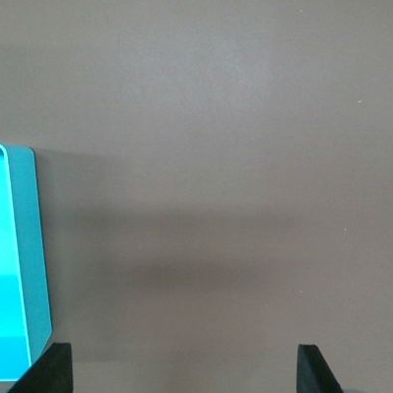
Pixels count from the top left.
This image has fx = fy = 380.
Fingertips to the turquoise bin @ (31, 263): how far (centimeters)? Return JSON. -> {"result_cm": 43.9}
